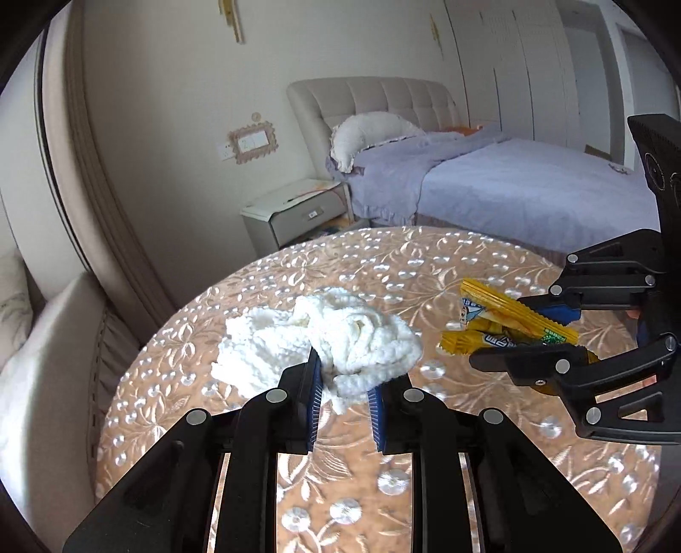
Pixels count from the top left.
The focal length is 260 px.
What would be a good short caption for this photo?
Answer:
Grippers at a bedroom table
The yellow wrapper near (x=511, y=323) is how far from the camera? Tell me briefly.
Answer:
10.4 centimetres, roughly.
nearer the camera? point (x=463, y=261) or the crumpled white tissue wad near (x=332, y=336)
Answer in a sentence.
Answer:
The crumpled white tissue wad near (x=332, y=336) is nearer.
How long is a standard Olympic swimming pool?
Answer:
An Olympic swimming pool is 50 metres long.
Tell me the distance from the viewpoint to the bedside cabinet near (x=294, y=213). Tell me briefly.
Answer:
Around 116.5 centimetres.
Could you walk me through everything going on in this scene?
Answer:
Two black grippers are working over a round table covered with a shiny tan cloth in a bedroom. One is at a bunched-up white knitted-looking cloth, while the other is by some yellow packets on the right. Behind the table are a bed with pale purple bedding, a small nightstand and a light-coloured wall.
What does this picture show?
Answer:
It shows black grippers handling a white fabric bundle and yellow packets on a patterned tablecloth in a bedroom.
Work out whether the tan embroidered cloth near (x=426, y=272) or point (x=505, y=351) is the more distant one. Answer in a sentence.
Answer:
My answer is the tan embroidered cloth near (x=426, y=272).
